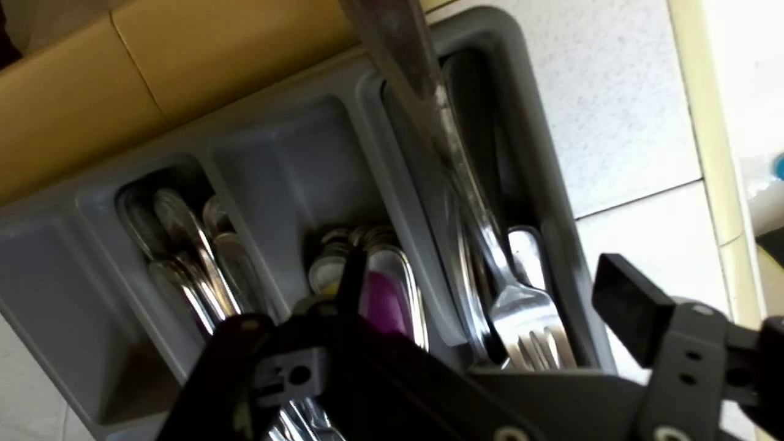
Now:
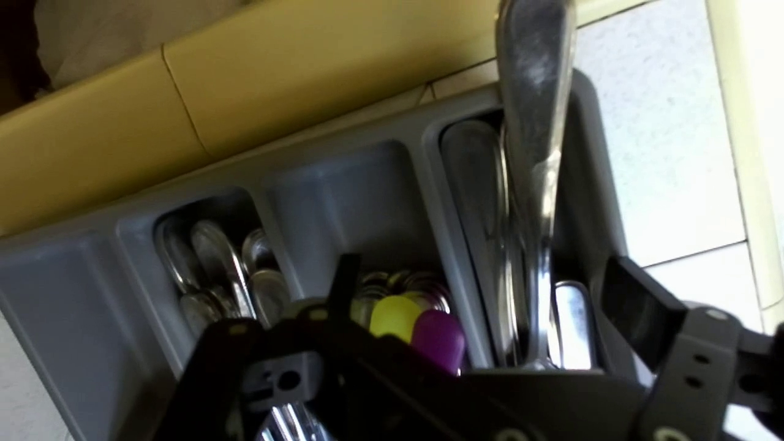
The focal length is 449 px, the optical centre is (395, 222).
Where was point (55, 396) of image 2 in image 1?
[44, 363]
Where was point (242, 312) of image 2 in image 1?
[211, 276]
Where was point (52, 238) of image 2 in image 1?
[18, 214]
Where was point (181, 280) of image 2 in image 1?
[147, 248]
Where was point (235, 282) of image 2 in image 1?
[200, 247]
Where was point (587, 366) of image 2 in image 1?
[543, 310]
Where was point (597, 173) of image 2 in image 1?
[534, 118]
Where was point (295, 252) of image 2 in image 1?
[250, 215]
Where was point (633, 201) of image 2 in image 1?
[588, 146]
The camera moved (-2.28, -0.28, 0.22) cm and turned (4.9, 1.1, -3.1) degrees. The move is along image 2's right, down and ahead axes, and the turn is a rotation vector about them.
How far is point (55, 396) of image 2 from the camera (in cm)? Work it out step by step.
In image 1: (44, 363)
Lens distortion: small
Without the rotation = (44, 363) rotated by (-4.9, -1.1, 3.1) degrees = (11, 388)
Disparity in x = 11 - 55 = -44 px
Pixels from centre = 11 - 395 = -384 px
Depth = (focal length × move right - pixels from centre × move ahead) / disparity = (449 × (-2.28) - (-384) × 0.22) / (-44) = (-1023.72 - (-84.48)) / (-44) = -939.24 / (-44) = 21.3 cm
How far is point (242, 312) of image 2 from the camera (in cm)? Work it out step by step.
In image 1: (211, 276)
Lens distortion: small
Without the rotation = (211, 276) rotated by (-4.9, -1.1, 3.1) degrees = (195, 305)
Disparity in x = 195 - 242 = -47 px
Pixels from centre = 195 - 395 = -200 px
Depth = (focal length × move right - pixels from centre × move ahead) / disparity = (449 × (-2.28) - (-200) × 0.22) / (-47) = (-1023.72 - (-44)) / (-47) = -979.72 / (-47) = 20.8 cm
